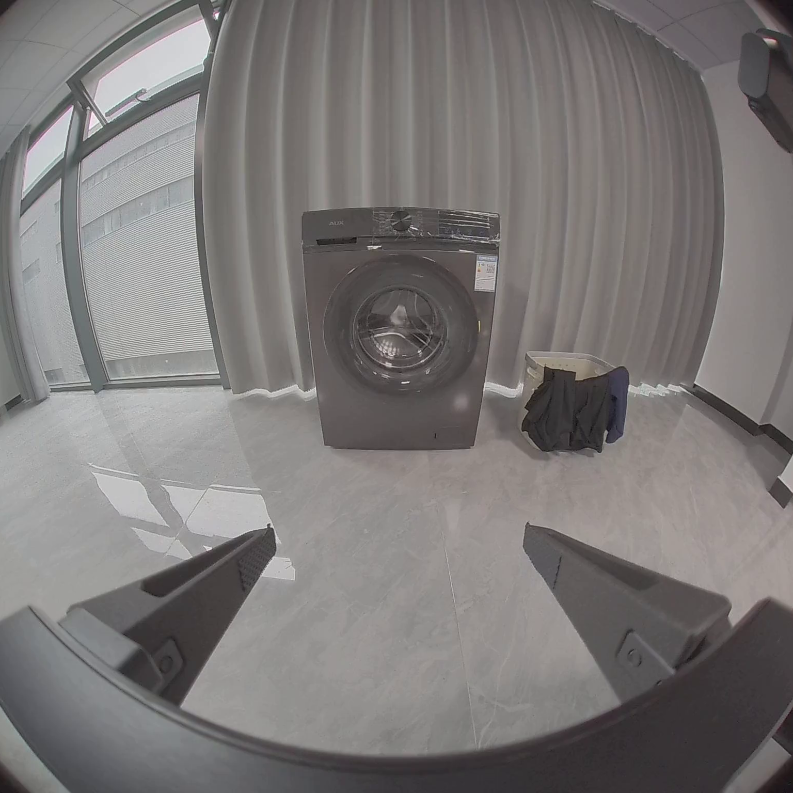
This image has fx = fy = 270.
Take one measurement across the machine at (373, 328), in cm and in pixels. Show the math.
Actual span ~ 57.8 cm
Endpoints: (309, 328), (491, 328)
Span in pixels = 491 - 309 = 182 px
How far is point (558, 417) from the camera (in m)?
0.851
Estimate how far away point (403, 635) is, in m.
0.449
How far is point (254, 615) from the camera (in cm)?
46.3
